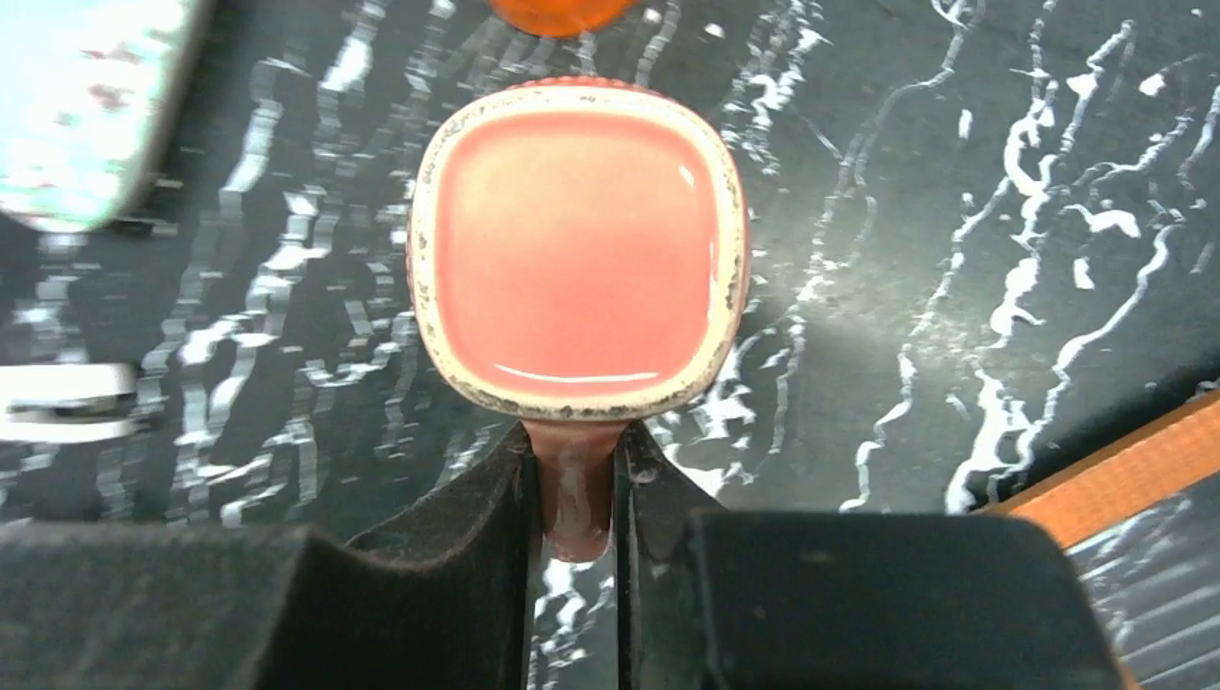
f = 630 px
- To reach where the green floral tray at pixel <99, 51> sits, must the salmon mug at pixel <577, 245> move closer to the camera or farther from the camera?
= farther
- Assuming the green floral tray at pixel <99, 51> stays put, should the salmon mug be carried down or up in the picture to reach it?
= up
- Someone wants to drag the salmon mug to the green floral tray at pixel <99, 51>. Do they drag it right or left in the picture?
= left
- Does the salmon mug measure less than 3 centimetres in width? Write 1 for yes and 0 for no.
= 0
